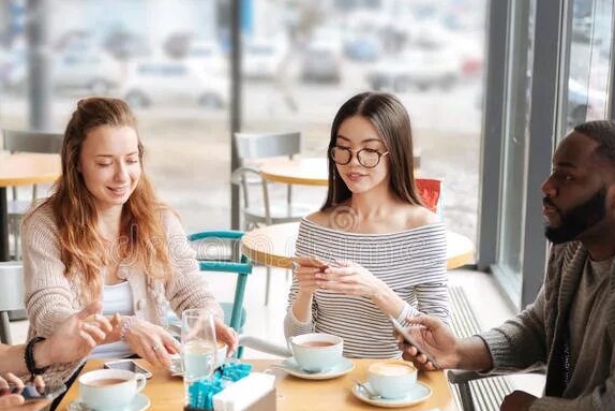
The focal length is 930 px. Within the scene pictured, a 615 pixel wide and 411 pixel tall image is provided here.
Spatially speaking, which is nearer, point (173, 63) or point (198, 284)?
point (198, 284)

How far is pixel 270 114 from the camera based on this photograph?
653cm

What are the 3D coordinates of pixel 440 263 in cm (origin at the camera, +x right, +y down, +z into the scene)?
(37, 16, 258)

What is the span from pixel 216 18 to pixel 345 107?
4.12 meters

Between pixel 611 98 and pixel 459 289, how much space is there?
2949mm

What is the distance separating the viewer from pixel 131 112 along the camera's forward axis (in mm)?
2512

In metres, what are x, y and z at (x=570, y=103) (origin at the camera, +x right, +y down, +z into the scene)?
(1.24, -0.48, 4.44)

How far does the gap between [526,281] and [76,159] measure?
9.92 feet

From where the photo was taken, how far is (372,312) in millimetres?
2517

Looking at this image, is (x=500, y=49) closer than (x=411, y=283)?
No

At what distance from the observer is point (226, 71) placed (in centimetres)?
646

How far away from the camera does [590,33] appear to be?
13.6 feet

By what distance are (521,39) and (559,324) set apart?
3.97m

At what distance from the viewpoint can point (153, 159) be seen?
6.77 metres

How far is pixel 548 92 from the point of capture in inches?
187

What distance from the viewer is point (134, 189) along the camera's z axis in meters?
2.51

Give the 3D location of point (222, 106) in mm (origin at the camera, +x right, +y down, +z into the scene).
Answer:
(-598, -691, 6506)

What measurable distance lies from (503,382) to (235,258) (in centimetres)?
139

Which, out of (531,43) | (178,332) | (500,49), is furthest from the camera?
(500,49)

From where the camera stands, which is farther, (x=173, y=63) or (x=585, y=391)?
(x=173, y=63)

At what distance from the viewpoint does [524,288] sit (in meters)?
4.88

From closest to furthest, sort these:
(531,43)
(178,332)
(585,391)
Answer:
(585,391) → (178,332) → (531,43)

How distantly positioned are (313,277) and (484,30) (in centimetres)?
444
